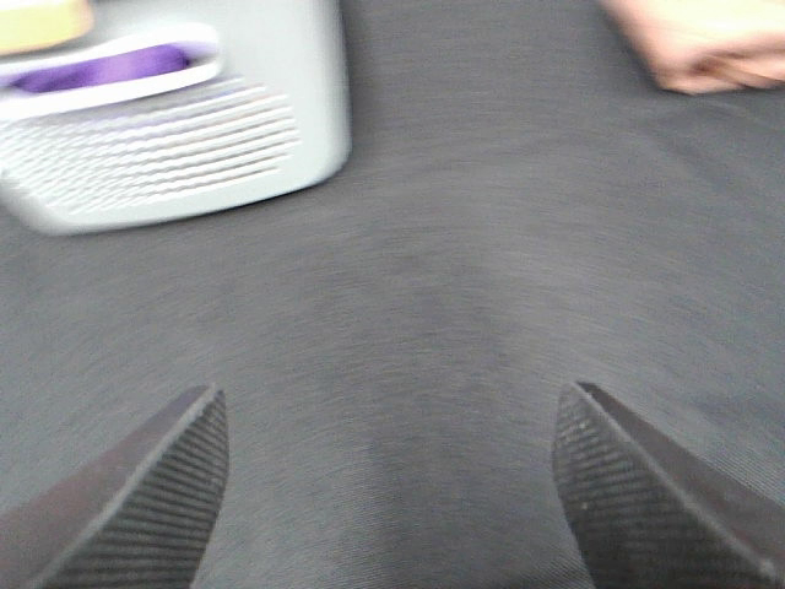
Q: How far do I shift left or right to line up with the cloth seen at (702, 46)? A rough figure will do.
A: right 232 millimetres
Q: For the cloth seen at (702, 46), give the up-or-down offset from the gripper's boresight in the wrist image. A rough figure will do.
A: up 65 millimetres
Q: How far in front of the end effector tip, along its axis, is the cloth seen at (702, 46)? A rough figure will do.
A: 367 millimetres
